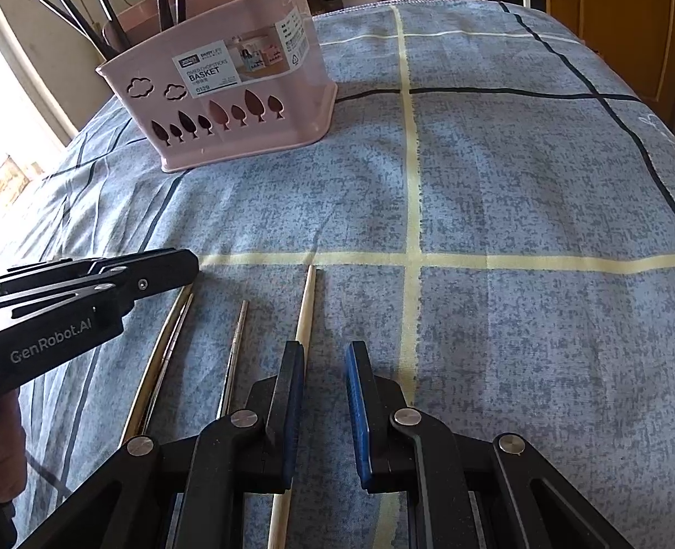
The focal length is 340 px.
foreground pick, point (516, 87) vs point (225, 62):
point (225, 62)
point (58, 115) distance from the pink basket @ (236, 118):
1.459 m
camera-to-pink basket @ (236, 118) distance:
0.210 m
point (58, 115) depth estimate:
0.963 m
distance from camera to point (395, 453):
0.072 m
